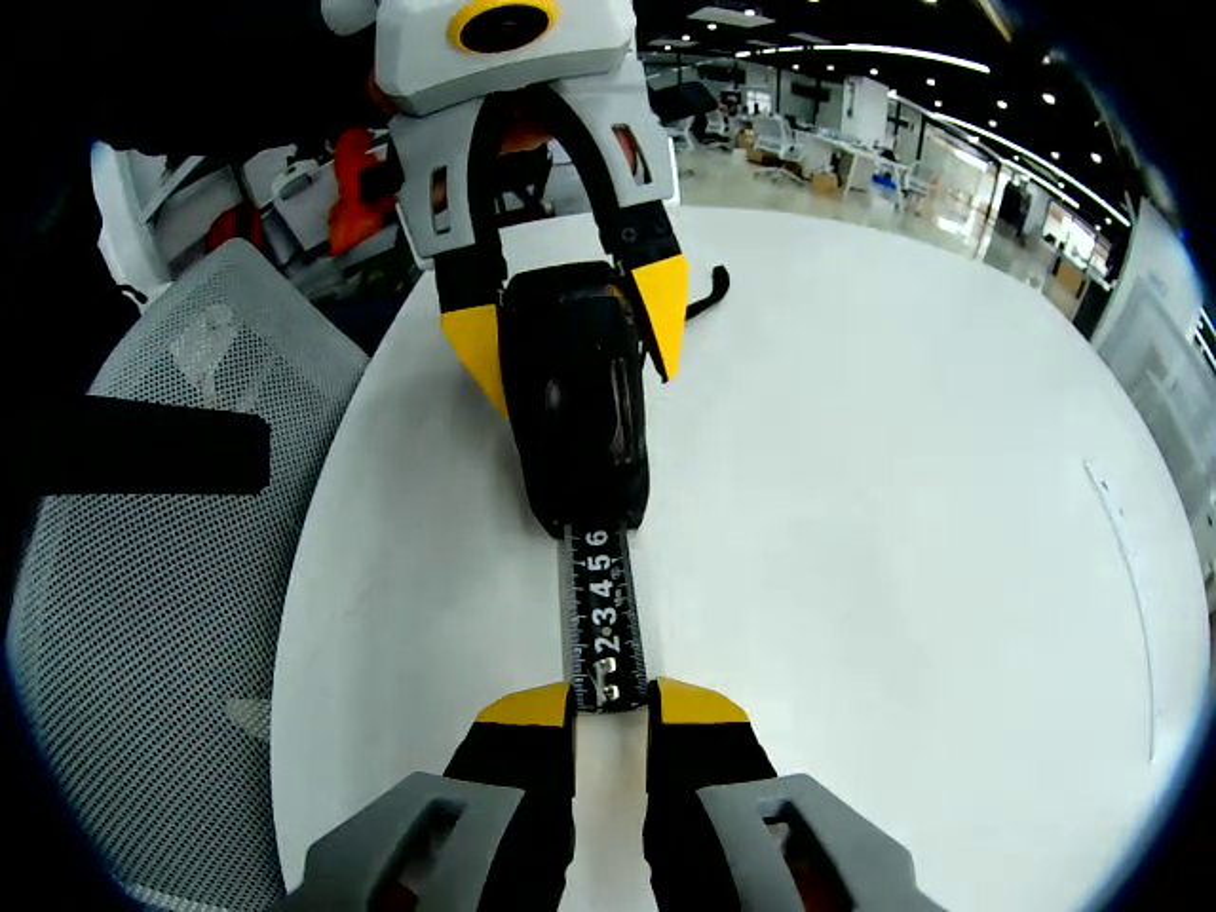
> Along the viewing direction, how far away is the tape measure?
The camera is 11 centimetres from the tape measure.
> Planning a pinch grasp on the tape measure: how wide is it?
I'd put it at 2 centimetres.
